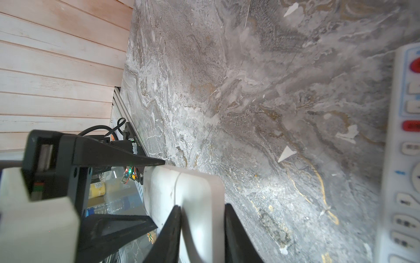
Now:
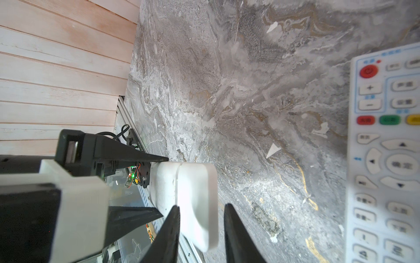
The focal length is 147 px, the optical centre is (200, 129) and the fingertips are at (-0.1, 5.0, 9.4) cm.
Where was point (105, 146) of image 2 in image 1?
[86, 151]
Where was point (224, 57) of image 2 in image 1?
[232, 45]
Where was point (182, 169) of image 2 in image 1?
[181, 180]
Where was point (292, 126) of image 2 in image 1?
[311, 127]
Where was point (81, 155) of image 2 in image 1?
[56, 161]
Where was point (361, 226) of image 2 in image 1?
[400, 253]
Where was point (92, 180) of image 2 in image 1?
[56, 206]
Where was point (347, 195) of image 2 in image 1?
[380, 213]
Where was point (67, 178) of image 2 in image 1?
[21, 205]
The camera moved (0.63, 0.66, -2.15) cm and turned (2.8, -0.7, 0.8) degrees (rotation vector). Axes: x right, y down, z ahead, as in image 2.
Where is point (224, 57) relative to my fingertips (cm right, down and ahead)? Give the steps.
Same point in image 1: (232, 45)
Lens distortion: small
With the camera's turn undone = (232, 45) rotated by (-2.8, 0.7, -0.8) degrees = (232, 54)
Disparity in x = 232 - 224 = 8 px, too small to triangulate
Depth by eye ≈ 21.7 cm
Right of the camera ≈ 3.6 cm
Down from the camera ≈ -10.0 cm
From the fingertips = (right, down, depth) - fingertips = (3.6, -10.0, 21.7) - (-0.1, 5.0, 9.4) = (3.7, -15.0, 12.3) cm
If I closed now, would that point be between the fingertips? no
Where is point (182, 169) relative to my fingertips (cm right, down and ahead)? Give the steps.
Same point in image 1: (181, 180)
Lens distortion: small
With the camera's turn undone = (181, 180) rotated by (-2.8, 0.7, -0.8) degrees = (183, 188)
Disparity in y = 188 - 169 = 19 px
Pixels from centre = 188 - 129 = 59 px
Depth = (focal length × move down - pixels from centre × move ahead) / disparity = (147 × 0.66 - 59 × (-2.15)) / 19 = (97.02 - (-126.85)) / 19 = 223.87 / 19 = 11.8 cm
Right of the camera ≈ -1.5 cm
Down from the camera ≈ 3.0 cm
From the fingertips = (right, down, depth) - fingertips = (-1.5, 3.0, 11.8) - (-0.1, 5.0, 9.4) = (-1.4, -2.0, 2.4) cm
If I closed now, would that point be between the fingertips? no
